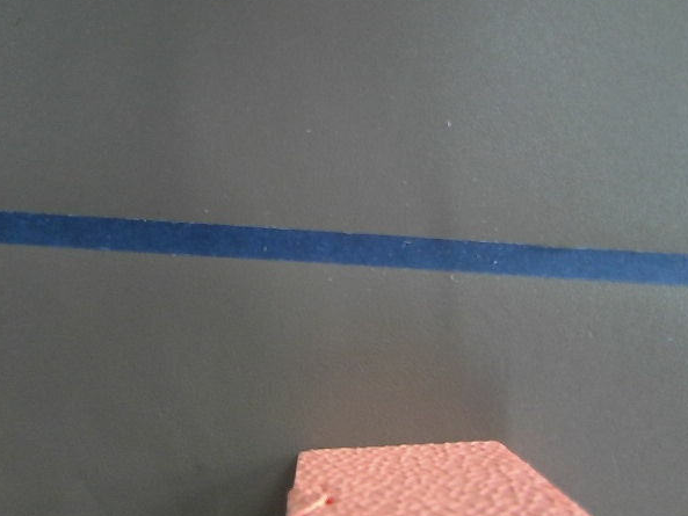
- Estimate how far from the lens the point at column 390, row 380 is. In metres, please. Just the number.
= 0.161
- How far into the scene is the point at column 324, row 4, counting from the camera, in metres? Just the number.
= 0.171
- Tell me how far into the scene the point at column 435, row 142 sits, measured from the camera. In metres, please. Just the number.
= 0.168
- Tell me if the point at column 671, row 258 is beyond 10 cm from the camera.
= yep
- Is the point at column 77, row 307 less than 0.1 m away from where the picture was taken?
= nope
